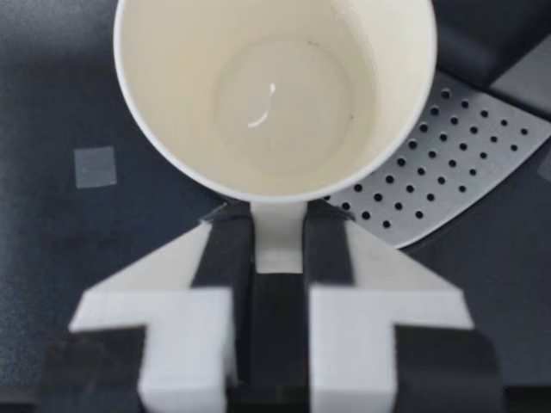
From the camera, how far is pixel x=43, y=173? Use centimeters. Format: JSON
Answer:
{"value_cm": 26.0}
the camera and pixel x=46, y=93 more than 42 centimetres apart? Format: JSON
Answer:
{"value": false}
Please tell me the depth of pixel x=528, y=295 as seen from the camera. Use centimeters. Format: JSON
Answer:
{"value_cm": 25.8}
